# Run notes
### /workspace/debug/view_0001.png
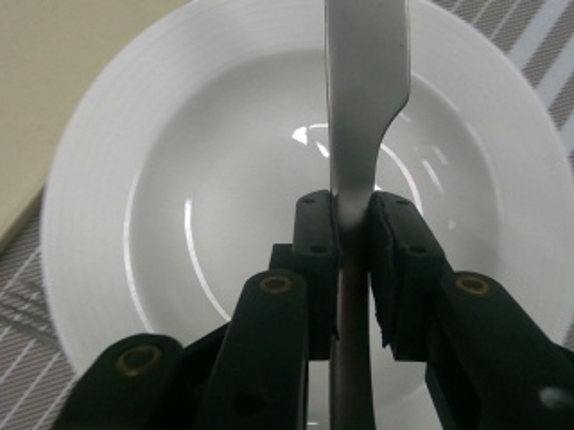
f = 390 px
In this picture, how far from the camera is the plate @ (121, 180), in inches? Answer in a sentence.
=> Its depth is about 6.4 inches.
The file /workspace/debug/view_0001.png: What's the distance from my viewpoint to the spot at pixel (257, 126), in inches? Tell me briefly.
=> 7.3 inches, roughly.
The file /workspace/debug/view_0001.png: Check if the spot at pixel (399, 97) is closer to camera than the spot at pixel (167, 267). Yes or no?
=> yes
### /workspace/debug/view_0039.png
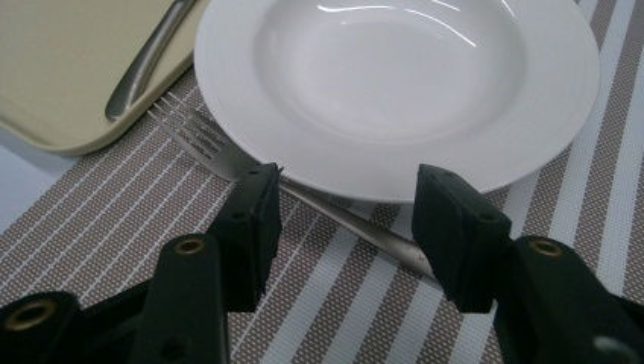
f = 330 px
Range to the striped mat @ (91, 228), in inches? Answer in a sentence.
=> Its depth is about 6.7 inches.
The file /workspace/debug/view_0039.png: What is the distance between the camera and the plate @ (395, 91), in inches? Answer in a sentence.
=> It's about 7.9 inches away.
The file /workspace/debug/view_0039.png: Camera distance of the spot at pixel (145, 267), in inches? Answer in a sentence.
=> The depth is 6.3 inches.
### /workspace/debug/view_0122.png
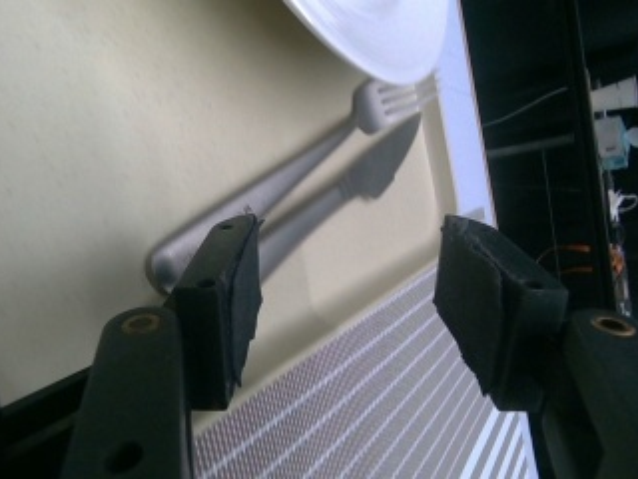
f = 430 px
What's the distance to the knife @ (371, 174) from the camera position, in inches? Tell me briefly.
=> Somewhere near 7.8 inches.
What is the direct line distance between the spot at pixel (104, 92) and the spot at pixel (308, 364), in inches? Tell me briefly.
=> 4.3 inches
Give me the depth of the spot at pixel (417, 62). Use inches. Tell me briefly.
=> About 7.4 inches.
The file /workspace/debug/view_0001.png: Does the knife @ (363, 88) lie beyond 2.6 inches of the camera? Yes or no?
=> yes
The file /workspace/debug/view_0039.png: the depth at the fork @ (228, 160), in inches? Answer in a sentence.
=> Its depth is about 7.3 inches.
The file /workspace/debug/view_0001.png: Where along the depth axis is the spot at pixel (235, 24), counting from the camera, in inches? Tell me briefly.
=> Roughly 6.6 inches.
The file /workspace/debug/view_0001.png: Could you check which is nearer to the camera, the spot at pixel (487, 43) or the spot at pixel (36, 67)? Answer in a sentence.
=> The spot at pixel (487, 43) is closest.
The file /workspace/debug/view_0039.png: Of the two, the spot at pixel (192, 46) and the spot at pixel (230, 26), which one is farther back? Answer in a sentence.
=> The spot at pixel (192, 46) sits farther back.
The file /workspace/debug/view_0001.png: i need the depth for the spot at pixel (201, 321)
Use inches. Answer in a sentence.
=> Its depth is about 6.7 inches.
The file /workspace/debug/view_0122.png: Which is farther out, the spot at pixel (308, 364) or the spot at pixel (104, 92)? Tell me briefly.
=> Looks like the spot at pixel (308, 364).
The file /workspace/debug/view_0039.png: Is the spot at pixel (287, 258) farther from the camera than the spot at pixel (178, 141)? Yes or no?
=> no
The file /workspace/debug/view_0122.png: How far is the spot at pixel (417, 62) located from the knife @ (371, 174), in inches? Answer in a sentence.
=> It comes to 2.0 inches.
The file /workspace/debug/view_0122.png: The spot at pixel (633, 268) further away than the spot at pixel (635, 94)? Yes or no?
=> yes
